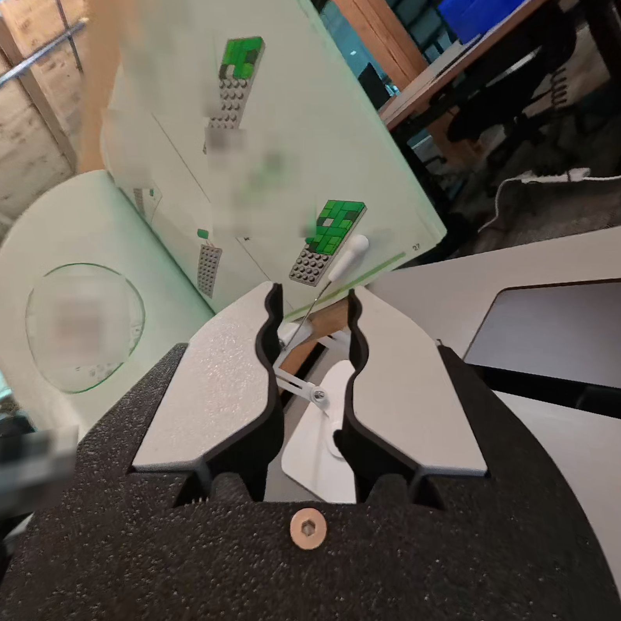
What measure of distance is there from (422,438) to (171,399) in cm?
5.8

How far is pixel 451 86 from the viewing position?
1.49 meters

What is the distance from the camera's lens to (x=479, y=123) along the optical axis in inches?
66.30

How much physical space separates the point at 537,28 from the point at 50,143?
17.296 feet

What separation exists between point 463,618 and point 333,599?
1.7 centimetres

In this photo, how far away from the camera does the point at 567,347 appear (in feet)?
0.78

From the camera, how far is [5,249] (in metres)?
0.22

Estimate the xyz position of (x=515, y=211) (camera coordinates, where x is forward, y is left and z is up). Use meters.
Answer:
(1.552, -1.017, 0.489)

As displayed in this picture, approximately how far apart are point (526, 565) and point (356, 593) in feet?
0.09

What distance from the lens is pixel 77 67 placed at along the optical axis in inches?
141.78

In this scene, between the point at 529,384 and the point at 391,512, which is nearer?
the point at 391,512

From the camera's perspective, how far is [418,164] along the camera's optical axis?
2.11 meters

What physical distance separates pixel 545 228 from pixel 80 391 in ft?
5.47

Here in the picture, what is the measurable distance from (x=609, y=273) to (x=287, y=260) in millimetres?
263

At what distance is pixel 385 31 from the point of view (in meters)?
2.06

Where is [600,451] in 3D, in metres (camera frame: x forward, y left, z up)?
(0.184, -0.172, -0.083)

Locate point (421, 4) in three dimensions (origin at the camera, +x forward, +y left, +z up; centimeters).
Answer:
(341.6, -120.7, 331.5)

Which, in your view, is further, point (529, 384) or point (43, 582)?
point (529, 384)

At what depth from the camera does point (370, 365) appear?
0.281 ft

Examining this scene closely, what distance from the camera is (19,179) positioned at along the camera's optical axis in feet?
13.38
